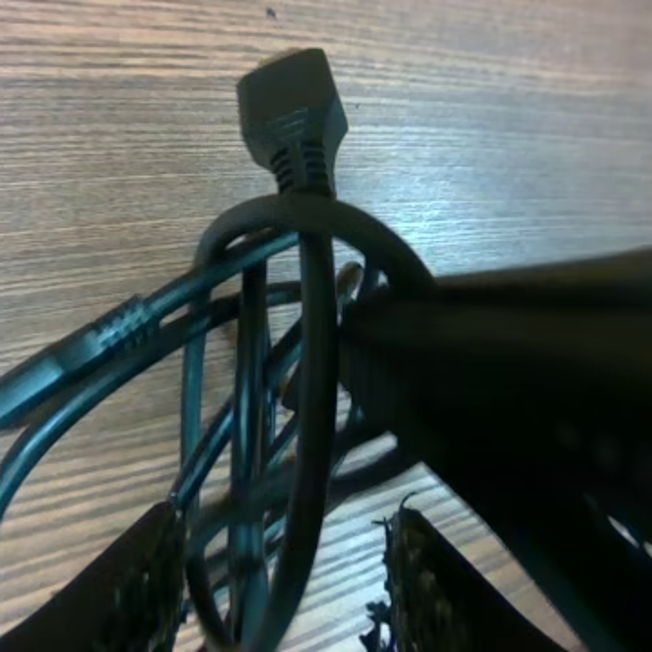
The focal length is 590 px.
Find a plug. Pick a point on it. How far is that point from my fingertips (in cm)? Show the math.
Where the fingertips would meet: pixel (288, 535), depth ≈ 9.5 cm
Plug: pixel (290, 111), depth ≈ 10.7 cm
Forward = object depth − fingertip depth = 10.7 − 9.5 = 1.2 cm
Right of the fingertips ≈ 0.0 cm
Down from the fingertips ≈ -7.3 cm
Distance = √(forward² + right² + down²) = √(1.2² + 0.0² + (-7.3)²) = 7.4 cm
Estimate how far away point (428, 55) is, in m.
0.241
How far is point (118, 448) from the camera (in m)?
0.207
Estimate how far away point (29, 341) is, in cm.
18.7
